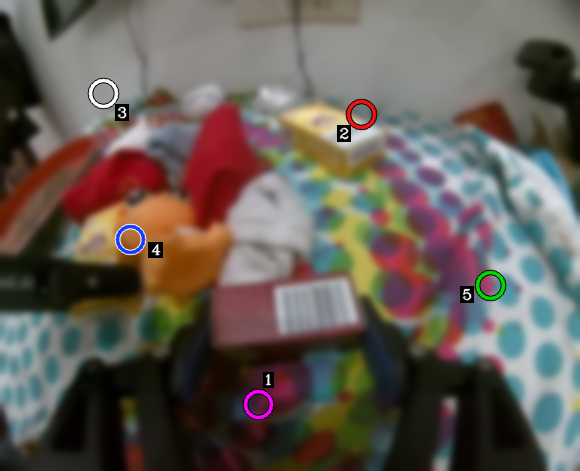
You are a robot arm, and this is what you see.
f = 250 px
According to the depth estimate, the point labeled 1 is 3.7 inches from the camera.
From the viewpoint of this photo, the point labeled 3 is 18.2 inches away.
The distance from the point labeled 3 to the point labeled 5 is 33.1 inches.
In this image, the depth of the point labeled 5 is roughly 4.5 inches.
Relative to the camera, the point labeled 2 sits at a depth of 10.3 inches.
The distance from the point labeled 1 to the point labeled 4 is 4.4 inches.
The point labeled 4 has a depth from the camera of 4.8 inches.
